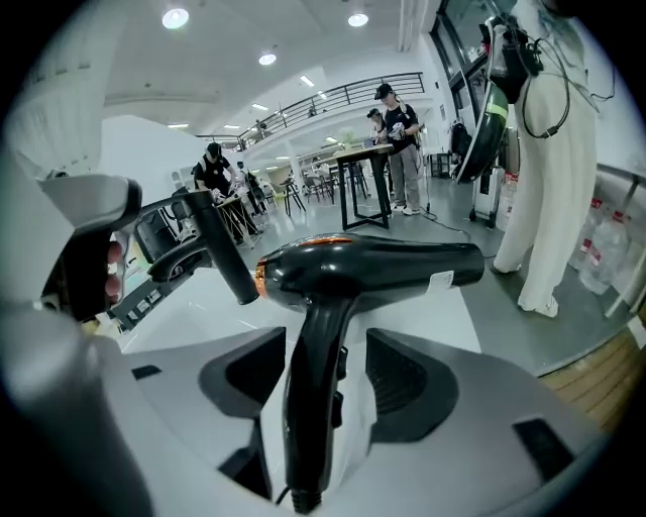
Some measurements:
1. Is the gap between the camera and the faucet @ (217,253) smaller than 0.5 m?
Yes
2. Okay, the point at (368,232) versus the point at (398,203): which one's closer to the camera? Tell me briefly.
The point at (368,232) is closest.
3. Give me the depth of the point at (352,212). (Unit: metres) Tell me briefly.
Approximately 2.17 m.
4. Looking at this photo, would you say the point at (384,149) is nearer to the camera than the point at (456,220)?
Yes
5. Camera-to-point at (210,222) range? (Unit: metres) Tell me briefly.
0.17 m.
